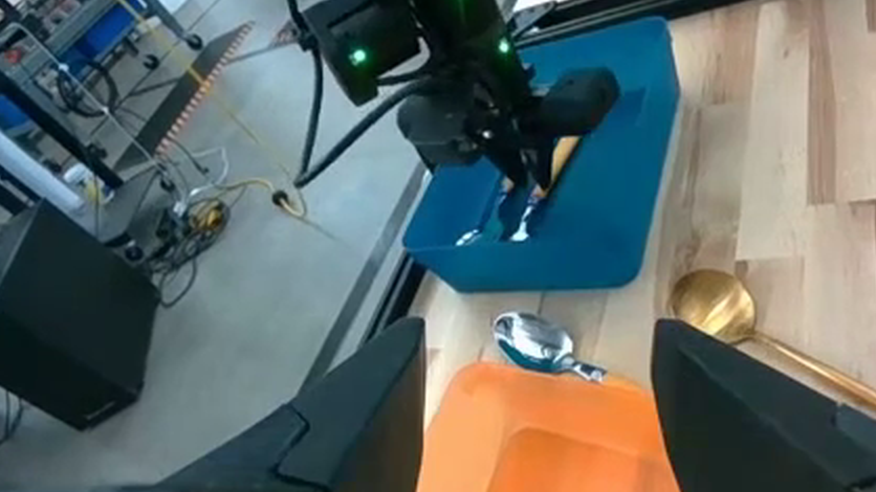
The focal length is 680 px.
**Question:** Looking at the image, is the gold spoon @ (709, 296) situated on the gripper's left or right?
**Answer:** right

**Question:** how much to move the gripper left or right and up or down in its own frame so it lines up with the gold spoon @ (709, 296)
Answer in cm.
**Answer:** 13.3 right, 13.1 down

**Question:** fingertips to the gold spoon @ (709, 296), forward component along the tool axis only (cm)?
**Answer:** 29.1

